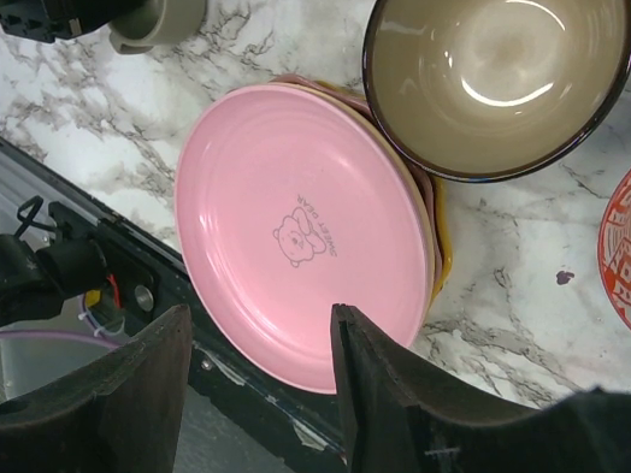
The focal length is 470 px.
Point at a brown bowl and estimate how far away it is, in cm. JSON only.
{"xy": [499, 60], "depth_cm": 24.3}
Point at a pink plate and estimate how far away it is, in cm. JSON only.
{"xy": [298, 219], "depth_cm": 30.8}
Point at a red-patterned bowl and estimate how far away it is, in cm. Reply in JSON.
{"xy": [630, 250], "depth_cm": 21.2}
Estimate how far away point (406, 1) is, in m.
0.226
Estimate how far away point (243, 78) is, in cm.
35.7
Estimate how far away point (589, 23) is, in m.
0.202
